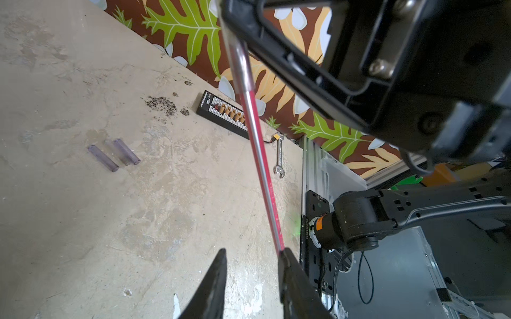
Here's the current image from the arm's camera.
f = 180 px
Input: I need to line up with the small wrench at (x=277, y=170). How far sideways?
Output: Something like 5.8 cm to the right.
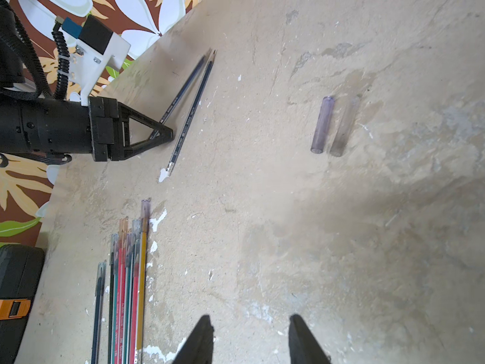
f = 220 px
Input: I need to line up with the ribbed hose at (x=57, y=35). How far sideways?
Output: Something like 20.7 cm to the left.
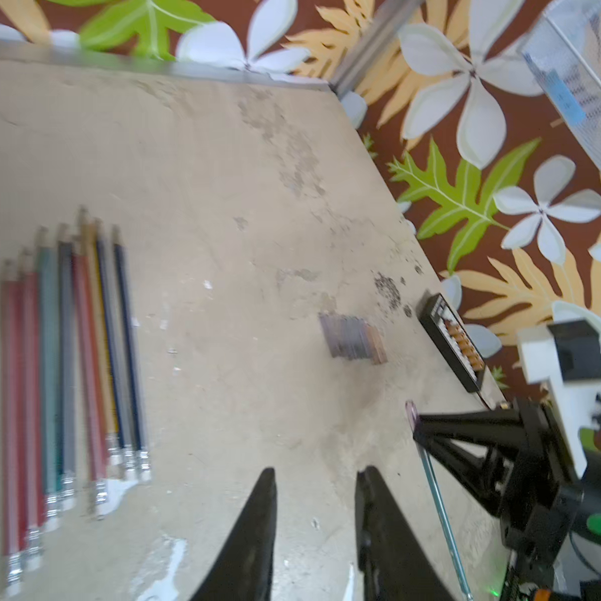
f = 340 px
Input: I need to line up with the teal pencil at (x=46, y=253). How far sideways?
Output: Something like 19.7 cm to the left.
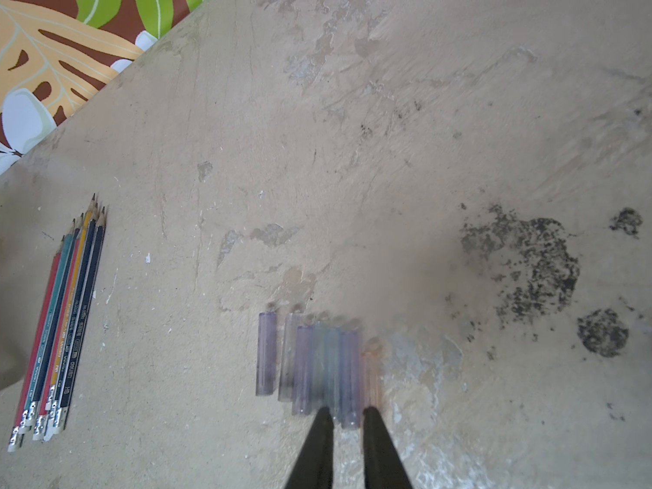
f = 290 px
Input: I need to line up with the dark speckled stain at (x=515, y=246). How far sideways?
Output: Something like 8.6 cm to the right.
